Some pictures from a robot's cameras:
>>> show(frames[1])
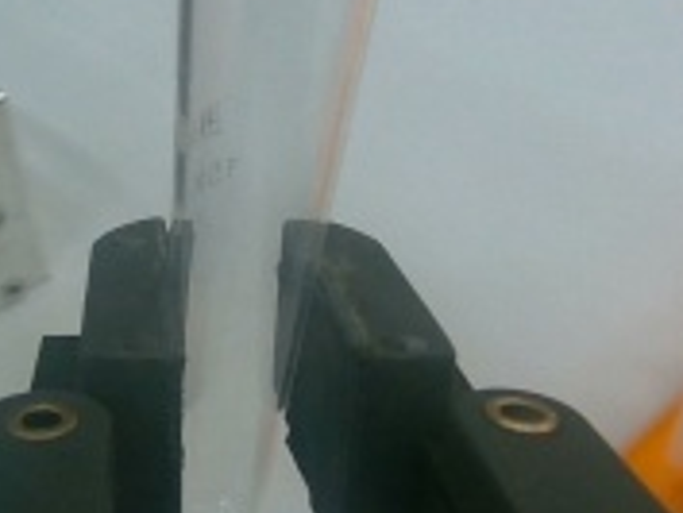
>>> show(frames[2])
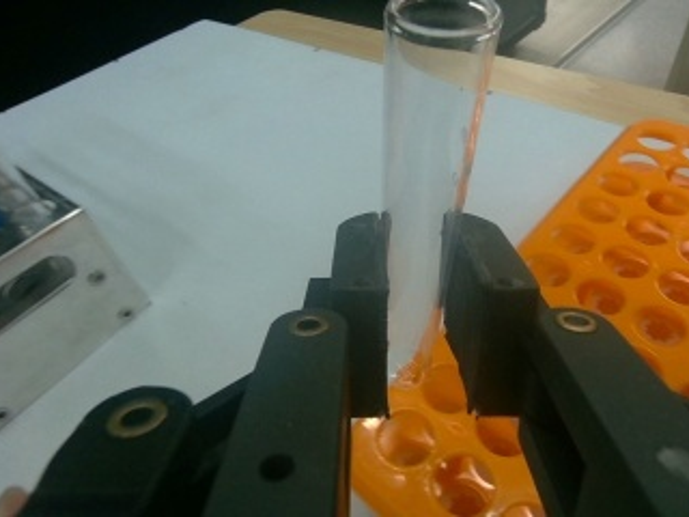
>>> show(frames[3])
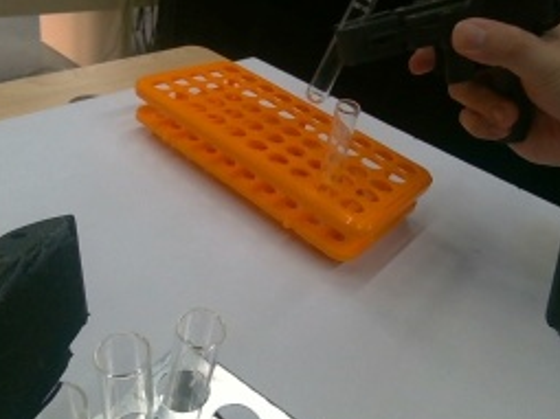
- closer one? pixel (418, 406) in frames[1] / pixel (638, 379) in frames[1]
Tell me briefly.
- Pretty sure it's pixel (418, 406) in frames[1].
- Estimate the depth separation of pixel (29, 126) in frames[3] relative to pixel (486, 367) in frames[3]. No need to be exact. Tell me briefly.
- Roughly 10 cm farther from the camera.
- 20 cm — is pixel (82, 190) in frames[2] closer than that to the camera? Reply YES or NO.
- NO
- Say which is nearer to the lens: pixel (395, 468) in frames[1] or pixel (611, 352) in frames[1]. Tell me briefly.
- Pixel (395, 468) in frames[1] is the nearer one.
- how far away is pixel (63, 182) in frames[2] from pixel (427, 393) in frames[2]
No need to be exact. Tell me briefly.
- ~35 cm
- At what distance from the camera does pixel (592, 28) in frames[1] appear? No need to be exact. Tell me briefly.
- The depth is 37 cm.
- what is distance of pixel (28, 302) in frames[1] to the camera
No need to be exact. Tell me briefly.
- The depth is 25 cm.
